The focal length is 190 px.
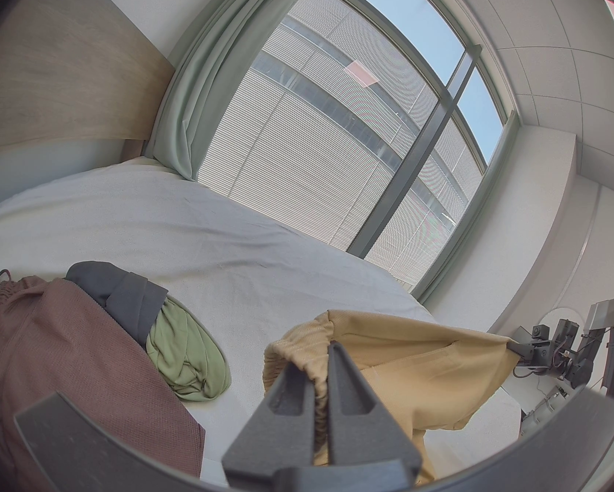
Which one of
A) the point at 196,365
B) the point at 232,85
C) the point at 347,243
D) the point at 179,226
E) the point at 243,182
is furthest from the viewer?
the point at 347,243

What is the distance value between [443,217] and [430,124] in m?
0.93

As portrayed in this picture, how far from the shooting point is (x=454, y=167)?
4.816ft

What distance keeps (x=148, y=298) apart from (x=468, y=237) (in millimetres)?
2395

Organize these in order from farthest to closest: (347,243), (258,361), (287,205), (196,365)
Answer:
(347,243) > (287,205) > (258,361) > (196,365)

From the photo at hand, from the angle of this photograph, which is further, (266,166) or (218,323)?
(266,166)

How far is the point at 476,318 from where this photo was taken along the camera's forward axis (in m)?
1.39

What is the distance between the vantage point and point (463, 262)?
5.394 feet

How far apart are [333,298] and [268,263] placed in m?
0.25

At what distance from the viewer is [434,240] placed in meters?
1.75

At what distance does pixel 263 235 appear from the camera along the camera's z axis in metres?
0.80

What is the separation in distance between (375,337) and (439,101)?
6.737 feet

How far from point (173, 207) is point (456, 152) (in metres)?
2.22

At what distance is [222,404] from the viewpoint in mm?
192

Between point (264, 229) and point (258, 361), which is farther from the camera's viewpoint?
point (264, 229)

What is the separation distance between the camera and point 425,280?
1781 millimetres

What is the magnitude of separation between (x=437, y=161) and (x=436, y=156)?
0.05m

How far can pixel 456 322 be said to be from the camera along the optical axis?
153.1cm

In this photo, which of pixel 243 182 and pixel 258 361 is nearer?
pixel 258 361

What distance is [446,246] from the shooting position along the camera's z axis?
5.531ft

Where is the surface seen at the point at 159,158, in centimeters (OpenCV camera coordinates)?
(-73.8, -42.5, 75.4)

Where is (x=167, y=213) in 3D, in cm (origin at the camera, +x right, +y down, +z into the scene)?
(-41.7, -9.6, 49.2)

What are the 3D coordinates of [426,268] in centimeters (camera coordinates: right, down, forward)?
(131.9, 25.5, 186.6)
